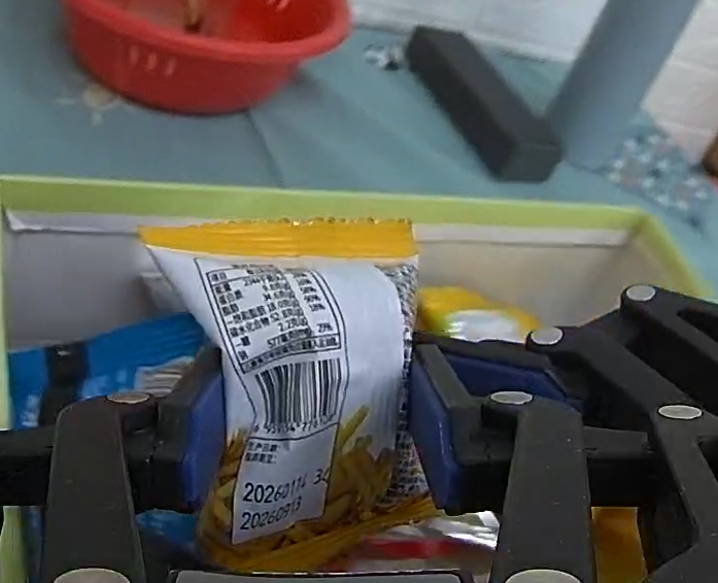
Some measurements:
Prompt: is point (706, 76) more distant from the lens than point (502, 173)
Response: Yes

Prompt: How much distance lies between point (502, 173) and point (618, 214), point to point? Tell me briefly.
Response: Around 0.164 m.

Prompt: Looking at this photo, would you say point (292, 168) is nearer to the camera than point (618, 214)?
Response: No

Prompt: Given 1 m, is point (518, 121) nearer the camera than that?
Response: Yes

